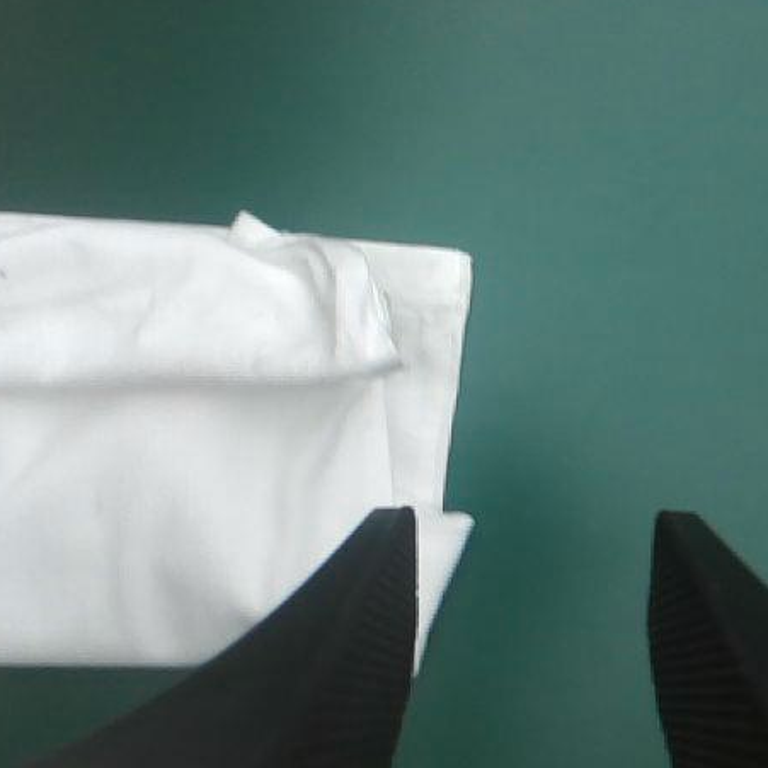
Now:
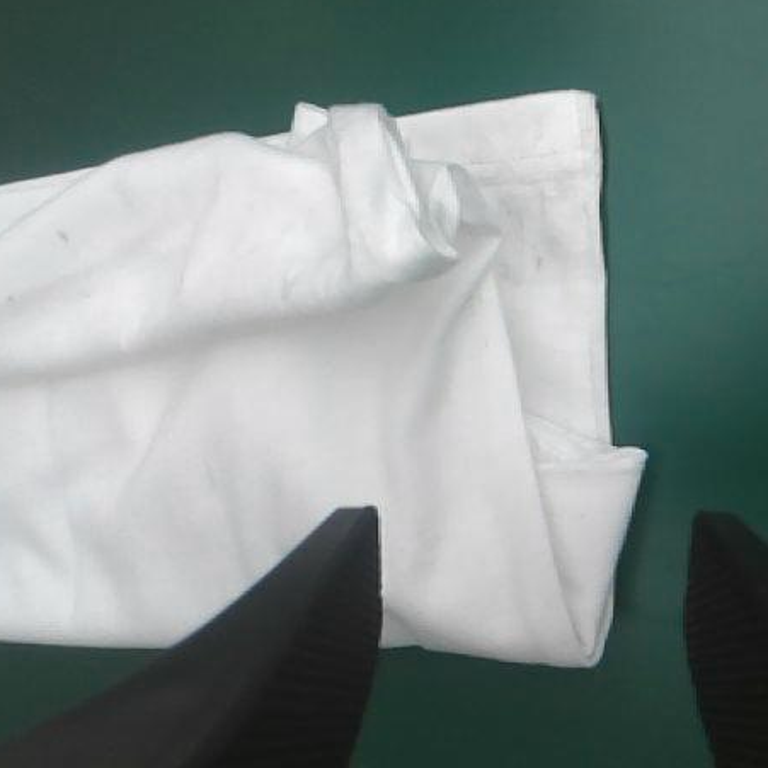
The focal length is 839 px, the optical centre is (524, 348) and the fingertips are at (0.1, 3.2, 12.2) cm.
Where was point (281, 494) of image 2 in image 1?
[175, 526]
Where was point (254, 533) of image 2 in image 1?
[134, 557]
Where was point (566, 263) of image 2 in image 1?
[430, 373]
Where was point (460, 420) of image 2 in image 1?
[340, 481]
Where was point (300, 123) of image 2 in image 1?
[246, 230]
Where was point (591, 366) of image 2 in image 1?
[437, 452]
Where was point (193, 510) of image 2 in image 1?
[69, 532]
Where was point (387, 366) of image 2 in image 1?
[291, 432]
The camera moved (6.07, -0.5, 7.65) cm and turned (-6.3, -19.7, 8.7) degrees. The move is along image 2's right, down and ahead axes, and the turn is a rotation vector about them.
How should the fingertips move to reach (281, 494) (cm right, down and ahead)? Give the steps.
Match in image 1: (175, 526)
Lens distortion: small
Corrected for the turn = (175, 526) rotated by (6.3, 19.7, -8.7) degrees = (505, 447)
Shift in x = 505 − 281 = 224 px
Pixels from centre = 505 − 524 = -19 px
Depth = (focal length × move right − pixels from centre × move ahead) ÷ shift = (839 × 6.07 − (-19) × 7.65) ÷ 224 = (5092.73 − (-145.35)) ÷ 224 = 5238.08 ÷ 224 = 23.4 cm
Right of the camera = (x − centre x) × depth ÷ focal length = (281 − 524) × 23.4 ÷ 839 = -6.8 cm
Down from the camera = (y − centre y) × depth ÷ focal length = (494 − 348) × 23.4 ÷ 839 = 4.1 cm
From the fingertips = (right, down, depth) − fingertips = (-6.8, 4.1, 23.4) − (0.1, 3.2, 12.2) = (-6.9, 0.9, 11.2) cm
Between the fingers? no
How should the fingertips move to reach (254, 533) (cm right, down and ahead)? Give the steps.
Match in image 1: (134, 557)
Lens distortion: small
Corrected for the turn = (134, 557) rotated by (6.3, 19.7, -8.7) degrees = (476, 477)
Shift in x = 476 − 254 = 222 px
Pixels from centre = 476 − 524 = -48 px
Depth = (focal length × move right − pixels from centre × move ahead) ÷ shift = (839 × 6.07 − (-48) × 7.65) ÷ 222 = (5092.73 − (-367.2)) ÷ 222 = 5459.93 ÷ 222 = 24.6 cm
Right of the camera = (x − centre x) × depth ÷ focal length = (254 − 524) × 24.6 ÷ 839 = -7.9 cm
Down from the camera = (y − centre y) × depth ÷ focal length = (533 − 348) × 24.6 ÷ 839 = 5.4 cm
From the fingertips = (right, down, depth) − fingertips = (-7.9, 5.4, 24.6) − (0.1, 3.2, 12.2) = (-8.0, 2.2, 12.4) cm
Between the fingers? no
